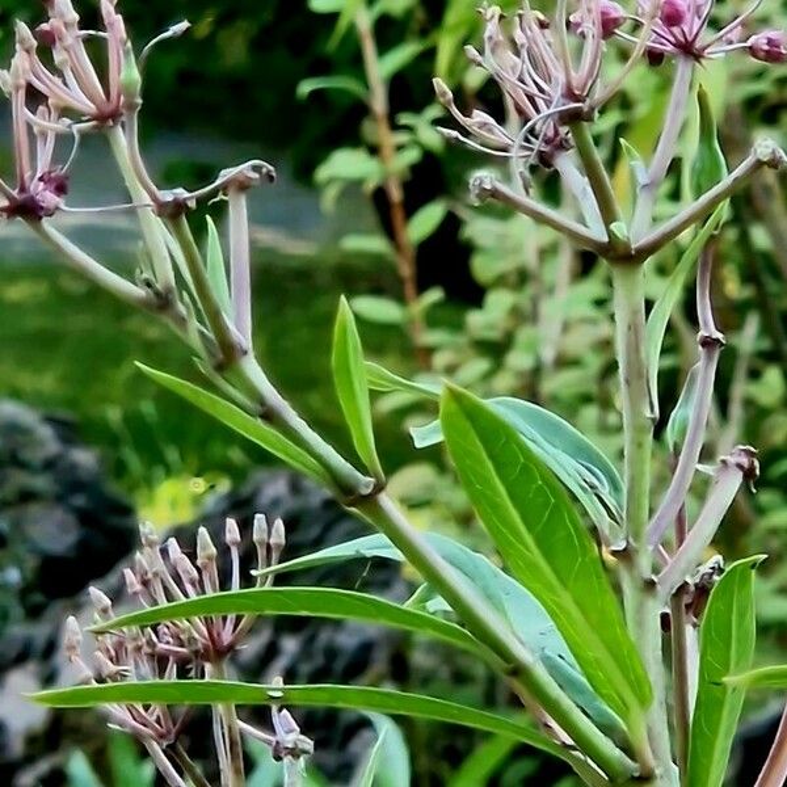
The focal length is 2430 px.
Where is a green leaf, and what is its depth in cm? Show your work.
Pixel: (301, 701)
Endpoints: (33, 697), (568, 752)
Size in the image = √((568 − 33)² + (752 − 697)²) = 538 px
Real size ≈ 12.6 cm
Distance = focal length × real size / size in the image = 2430 × 12.6 / 538 = 56.9 cm
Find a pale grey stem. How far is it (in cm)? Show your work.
Pixel: (698, 411)
Endpoints: (659, 542), (711, 251)
Size in the image = √((711 − 659)² + (542 − 251)²) = 296 px
Real size ≈ 7.1 cm
Distance = focal length × real size / size in the image = 2430 × 7.1 / 296 = 58.3 cm
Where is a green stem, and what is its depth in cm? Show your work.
Pixel: (639, 501)
Endpoints: (623, 265), (659, 781)
Size in the image = √((659 − 623)² + (781 − 265)²) = 517 px
Real size ≈ 11.9 cm
Distance = focal length × real size / size in the image = 2430 × 11.9 / 517 = 55.9 cm
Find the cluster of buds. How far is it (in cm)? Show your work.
Pixel: (181, 640)
Endpoints: (165, 777), (202, 527)
Size in the image = √((202 − 165)² + (777 − 527)²) = 253 px
Real size ≈ 6.4 cm
Distance = focal length × real size / size in the image = 2430 × 6.4 / 253 = 61.5 cm
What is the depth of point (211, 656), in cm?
61.2
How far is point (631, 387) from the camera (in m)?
0.56
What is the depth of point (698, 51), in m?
0.56
